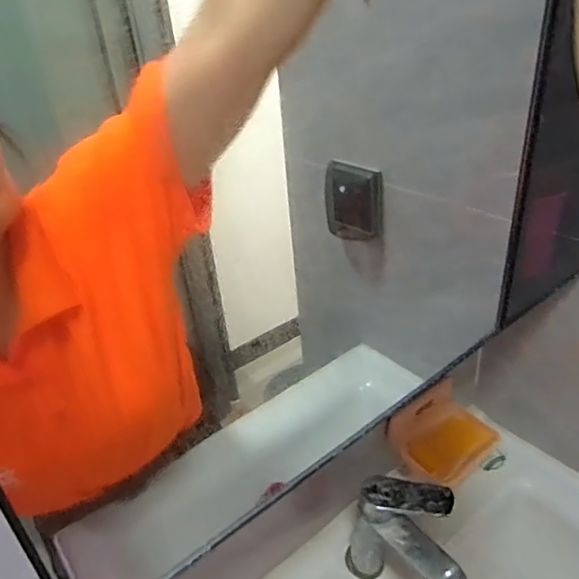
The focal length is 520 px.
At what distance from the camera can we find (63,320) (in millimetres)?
473

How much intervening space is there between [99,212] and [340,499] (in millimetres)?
472

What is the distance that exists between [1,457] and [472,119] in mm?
620

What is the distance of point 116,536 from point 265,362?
127.0cm

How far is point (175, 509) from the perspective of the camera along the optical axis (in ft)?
2.506

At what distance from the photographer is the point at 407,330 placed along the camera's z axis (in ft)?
2.798

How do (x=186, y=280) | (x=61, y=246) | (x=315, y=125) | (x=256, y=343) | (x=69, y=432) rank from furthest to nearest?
(x=256, y=343)
(x=186, y=280)
(x=315, y=125)
(x=69, y=432)
(x=61, y=246)

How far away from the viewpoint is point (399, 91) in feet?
2.293

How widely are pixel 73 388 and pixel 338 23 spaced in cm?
59.2

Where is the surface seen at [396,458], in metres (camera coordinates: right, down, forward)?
(0.137, 0.216, 0.675)

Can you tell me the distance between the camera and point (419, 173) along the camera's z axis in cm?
72.6

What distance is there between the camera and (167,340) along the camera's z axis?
0.547 meters

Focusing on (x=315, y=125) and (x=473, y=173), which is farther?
(x=315, y=125)

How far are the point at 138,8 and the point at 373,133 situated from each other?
820mm

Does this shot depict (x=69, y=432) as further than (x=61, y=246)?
Yes

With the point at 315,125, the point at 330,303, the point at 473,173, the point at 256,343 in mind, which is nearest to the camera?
the point at 473,173

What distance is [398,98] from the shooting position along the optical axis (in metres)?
0.705

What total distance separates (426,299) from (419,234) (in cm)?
10.3

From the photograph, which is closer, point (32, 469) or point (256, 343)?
point (32, 469)

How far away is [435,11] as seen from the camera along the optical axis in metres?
0.607

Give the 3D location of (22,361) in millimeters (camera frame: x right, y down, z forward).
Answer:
(-244, 66, 464)

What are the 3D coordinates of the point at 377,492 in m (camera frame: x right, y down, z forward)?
(0.095, 0.219, 0.566)

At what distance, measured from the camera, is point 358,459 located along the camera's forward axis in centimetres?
68.4
